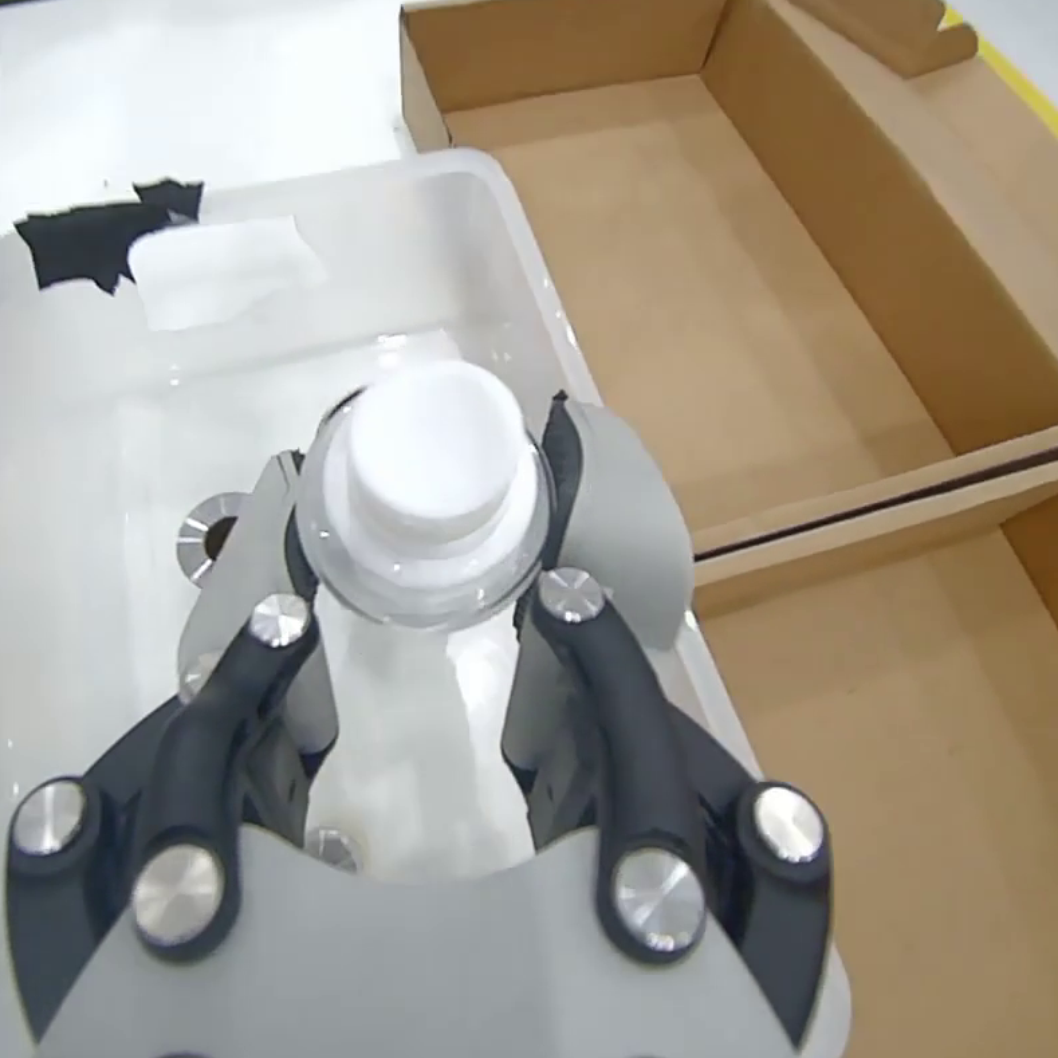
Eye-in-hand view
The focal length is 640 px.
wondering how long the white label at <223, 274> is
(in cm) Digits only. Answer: 7
